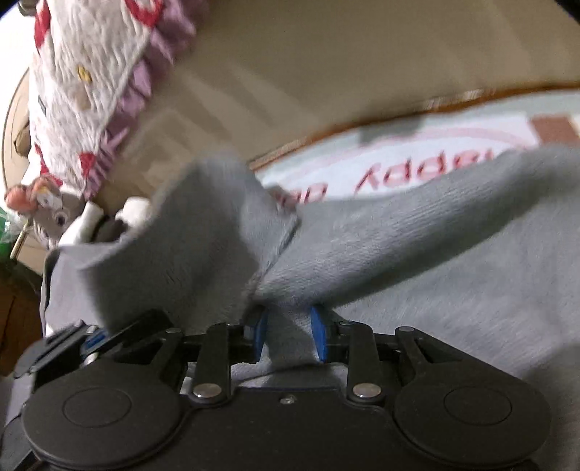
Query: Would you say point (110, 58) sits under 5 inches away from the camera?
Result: nope
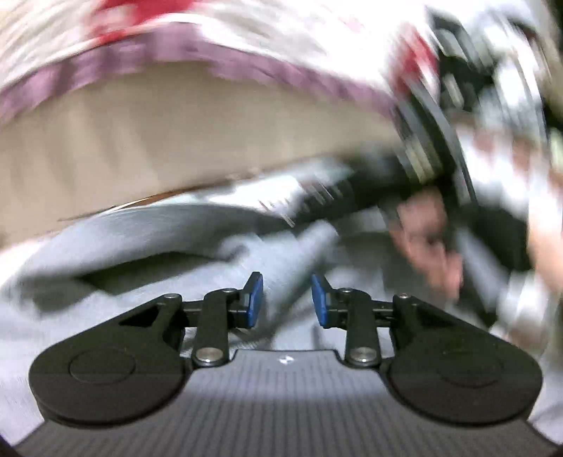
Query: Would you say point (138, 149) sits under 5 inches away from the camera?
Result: nope
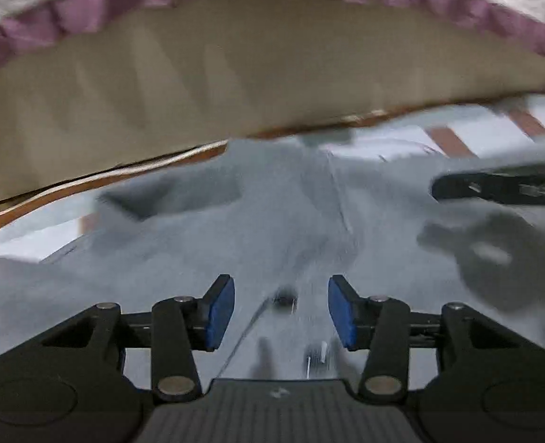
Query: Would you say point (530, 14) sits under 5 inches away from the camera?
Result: nope
